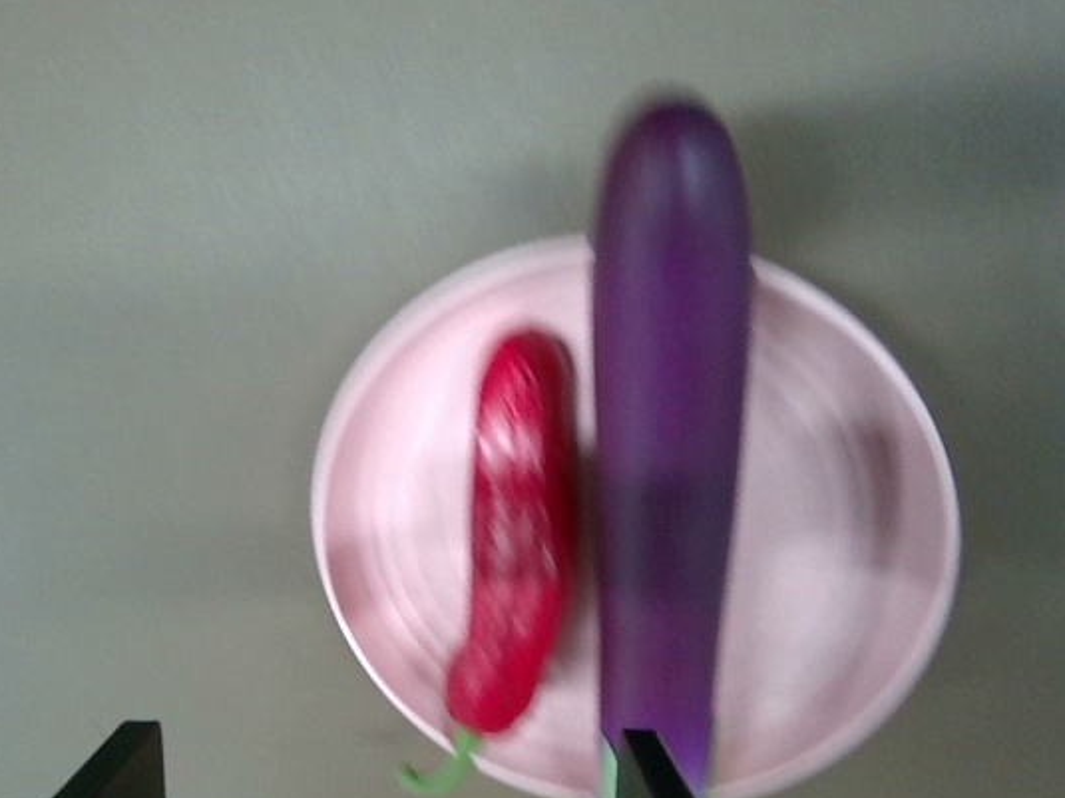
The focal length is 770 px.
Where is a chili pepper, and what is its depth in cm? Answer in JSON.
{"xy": [524, 528], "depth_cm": 23.7}
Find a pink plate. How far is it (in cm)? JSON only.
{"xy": [847, 522], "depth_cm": 23.9}
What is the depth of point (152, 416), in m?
0.299
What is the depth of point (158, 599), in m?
0.332
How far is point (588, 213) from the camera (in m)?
0.235
